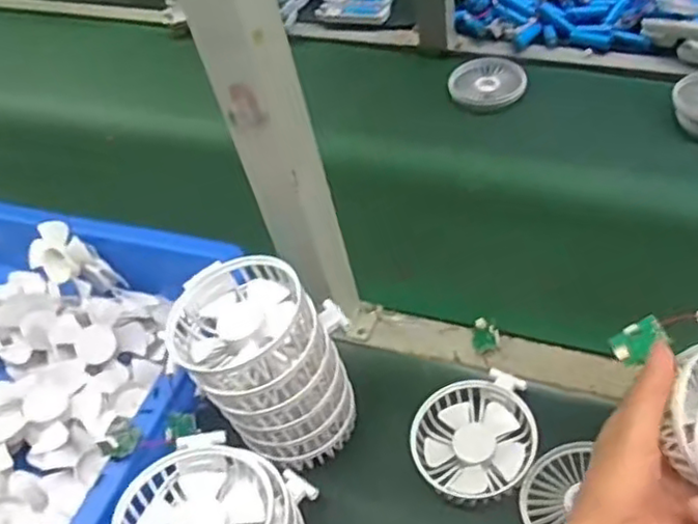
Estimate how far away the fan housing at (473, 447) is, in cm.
50.6
